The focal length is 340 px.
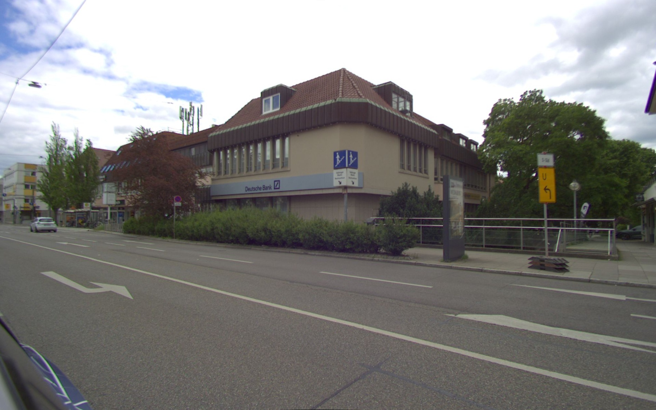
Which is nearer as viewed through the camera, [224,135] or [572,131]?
[224,135]

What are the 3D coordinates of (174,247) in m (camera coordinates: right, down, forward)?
(-7.58, 2.14, 17.37)

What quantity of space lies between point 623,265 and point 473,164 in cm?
2980

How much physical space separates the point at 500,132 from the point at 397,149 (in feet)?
56.7

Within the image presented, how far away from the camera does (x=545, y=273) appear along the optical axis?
814cm

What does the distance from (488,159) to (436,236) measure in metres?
20.2

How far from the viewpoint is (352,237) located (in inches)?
477

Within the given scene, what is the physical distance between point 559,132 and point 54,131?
77728mm

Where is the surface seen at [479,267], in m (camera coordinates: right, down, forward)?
(4.21, 1.67, 9.14)

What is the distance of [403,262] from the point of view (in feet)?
34.4

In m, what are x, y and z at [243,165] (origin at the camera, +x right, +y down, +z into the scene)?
(-6.35, -3.00, 27.35)

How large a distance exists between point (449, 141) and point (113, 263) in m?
31.7

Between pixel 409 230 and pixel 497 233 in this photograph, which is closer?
pixel 409 230

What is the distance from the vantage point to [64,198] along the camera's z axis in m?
56.2

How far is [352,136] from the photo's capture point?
20.4 meters

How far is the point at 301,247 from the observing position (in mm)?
14799

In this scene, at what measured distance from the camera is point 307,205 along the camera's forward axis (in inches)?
910

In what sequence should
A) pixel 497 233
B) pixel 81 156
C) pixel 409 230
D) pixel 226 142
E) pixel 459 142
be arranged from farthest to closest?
pixel 81 156
pixel 459 142
pixel 226 142
pixel 497 233
pixel 409 230

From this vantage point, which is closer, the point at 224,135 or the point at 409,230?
the point at 409,230

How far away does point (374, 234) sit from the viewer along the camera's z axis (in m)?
11.9

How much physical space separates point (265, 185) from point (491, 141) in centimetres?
2244

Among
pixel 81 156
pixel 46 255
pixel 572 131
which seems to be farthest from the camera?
pixel 81 156

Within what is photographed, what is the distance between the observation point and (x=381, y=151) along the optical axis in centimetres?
2195
